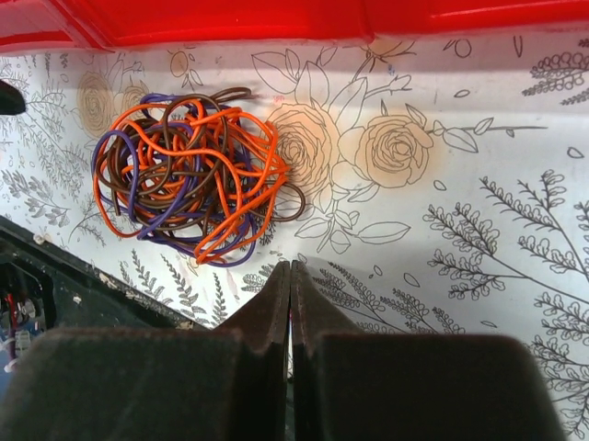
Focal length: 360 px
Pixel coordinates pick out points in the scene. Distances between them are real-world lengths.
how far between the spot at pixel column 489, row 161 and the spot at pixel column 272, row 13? approximately 3.1 inches
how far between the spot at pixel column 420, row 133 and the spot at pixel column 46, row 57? approximately 9.9 inches
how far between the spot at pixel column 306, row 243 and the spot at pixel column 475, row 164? approximately 2.9 inches
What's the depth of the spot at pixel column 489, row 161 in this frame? approximately 4.5 inches
